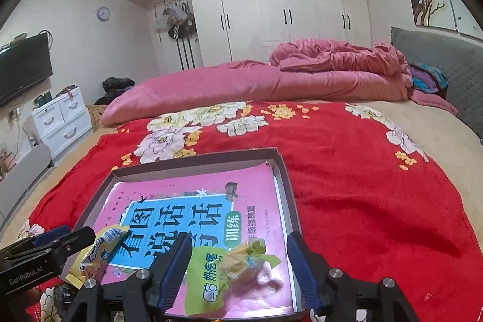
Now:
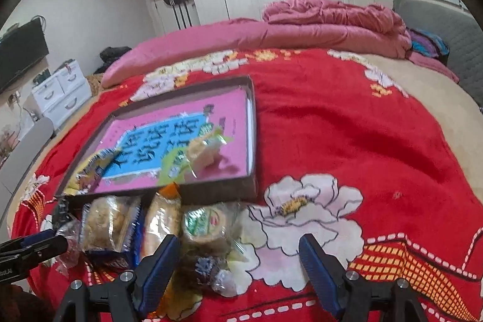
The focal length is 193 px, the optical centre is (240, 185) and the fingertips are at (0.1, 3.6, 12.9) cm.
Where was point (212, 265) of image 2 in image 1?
out of view
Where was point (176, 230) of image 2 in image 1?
out of view
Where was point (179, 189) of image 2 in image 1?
out of view
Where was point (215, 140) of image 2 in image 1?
[259, 260]
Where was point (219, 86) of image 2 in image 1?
[241, 158]
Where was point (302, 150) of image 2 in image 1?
[344, 254]
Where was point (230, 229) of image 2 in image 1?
out of view
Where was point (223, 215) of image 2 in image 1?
out of view
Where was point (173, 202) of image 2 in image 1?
out of view
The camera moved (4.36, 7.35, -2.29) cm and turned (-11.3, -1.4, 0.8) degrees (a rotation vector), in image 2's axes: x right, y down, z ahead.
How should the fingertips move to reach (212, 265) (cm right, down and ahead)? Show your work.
Match in image 1: out of view, so can't triangulate
Depth by eye: about 11.4 cm
Right of the camera: about -1.8 cm
Down from the camera: about 5.0 cm
From the fingertips = (right, down, depth) - fingertips = (-1.8, 5.0, 11.4) - (0.1, 3.6, 12.9) = (-1.9, 1.4, -1.5) cm
Between the fingers? yes
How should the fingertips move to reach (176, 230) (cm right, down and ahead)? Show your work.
Match in image 1: out of view, so can't triangulate
Depth by eye: about 13.5 cm
Right of the camera: about -4.8 cm
Down from the camera: about 3.4 cm
From the fingertips = (right, down, depth) - fingertips = (-4.8, 3.4, 13.5) - (0.1, 3.6, 12.9) = (-4.9, -0.2, 0.6) cm
Between the fingers? maybe
